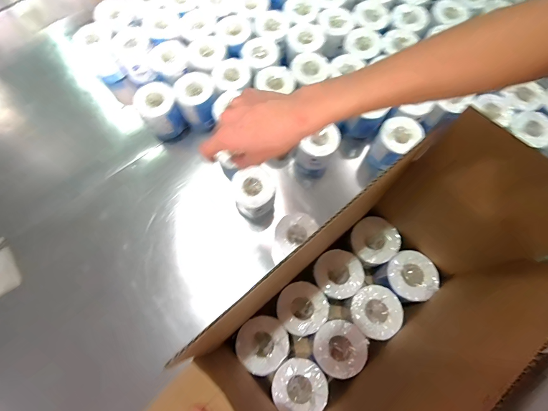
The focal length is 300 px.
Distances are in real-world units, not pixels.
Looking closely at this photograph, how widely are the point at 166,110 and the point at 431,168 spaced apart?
0.588m

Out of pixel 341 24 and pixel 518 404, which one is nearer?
pixel 518 404

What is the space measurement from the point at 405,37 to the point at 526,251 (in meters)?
0.616

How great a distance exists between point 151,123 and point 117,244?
313 mm

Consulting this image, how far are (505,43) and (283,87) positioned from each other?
52.6 cm

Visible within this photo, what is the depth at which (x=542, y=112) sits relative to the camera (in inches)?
26.74

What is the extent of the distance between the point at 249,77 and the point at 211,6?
27.1 cm

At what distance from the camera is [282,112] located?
30.8 cm

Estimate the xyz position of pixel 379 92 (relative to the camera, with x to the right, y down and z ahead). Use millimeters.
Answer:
(99, -106, 275)

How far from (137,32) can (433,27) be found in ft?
2.553

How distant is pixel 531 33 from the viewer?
24.5 cm

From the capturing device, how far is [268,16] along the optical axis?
2.573 feet

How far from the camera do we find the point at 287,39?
2.503 ft

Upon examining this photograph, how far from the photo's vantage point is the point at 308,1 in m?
0.790

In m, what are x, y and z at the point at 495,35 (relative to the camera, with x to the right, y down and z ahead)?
(0.191, -0.147, 0.255)

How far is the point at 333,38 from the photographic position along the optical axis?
0.773m

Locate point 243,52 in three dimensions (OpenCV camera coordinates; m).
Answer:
(-0.077, -0.390, 0.754)

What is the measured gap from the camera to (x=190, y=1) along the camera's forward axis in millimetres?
818

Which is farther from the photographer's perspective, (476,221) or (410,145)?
(410,145)

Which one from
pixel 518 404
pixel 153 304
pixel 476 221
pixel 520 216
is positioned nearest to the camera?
pixel 518 404

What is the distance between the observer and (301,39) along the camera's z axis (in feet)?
2.501

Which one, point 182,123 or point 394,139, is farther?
point 182,123

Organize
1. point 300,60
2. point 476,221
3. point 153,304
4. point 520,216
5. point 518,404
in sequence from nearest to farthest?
point 518,404 → point 520,216 → point 476,221 → point 153,304 → point 300,60
